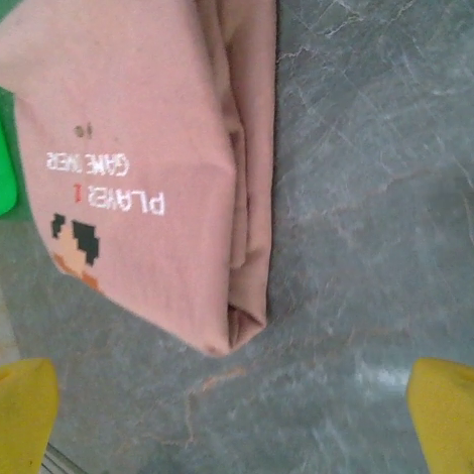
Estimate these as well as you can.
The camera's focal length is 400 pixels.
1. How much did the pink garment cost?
Can't tell from the photo
2. Quick one: lateral offset from the jaws to the pink t-shirt at pixel 141,161?
4.8 cm to the left
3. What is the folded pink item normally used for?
Wearing as clothing
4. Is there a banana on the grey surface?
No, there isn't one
5. What's the approach-axis offset to the pink t-shirt at pixel 141,161 from the fingertips?
13.7 cm
